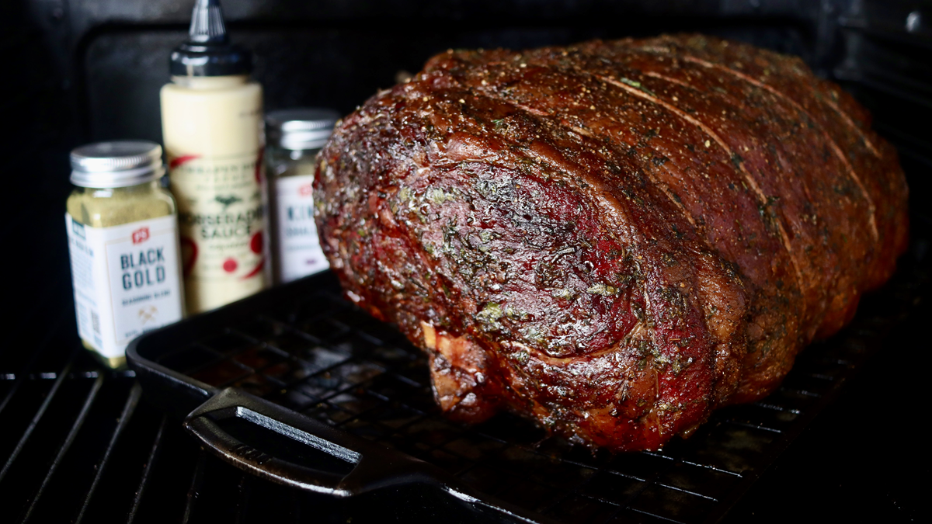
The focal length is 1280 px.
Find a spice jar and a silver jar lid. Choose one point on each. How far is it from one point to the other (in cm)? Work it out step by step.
Spice jar: pixel (121, 245), depth ~ 68.0 cm
Silver jar lid: pixel (116, 163), depth ~ 67.2 cm
Offset across the image ~ 4.3 cm
Depth offset = 68.0 - 67.2 = 0.8 cm
Total distance = sqrt(offset across the image**2 + depth offset**2) = sqrt(4.3**2 + 0.8**2) = 4.4 cm
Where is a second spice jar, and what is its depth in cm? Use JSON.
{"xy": [295, 189], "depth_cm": 77.1}
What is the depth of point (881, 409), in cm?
65.9
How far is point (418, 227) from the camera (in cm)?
59.4
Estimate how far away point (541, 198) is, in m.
0.56
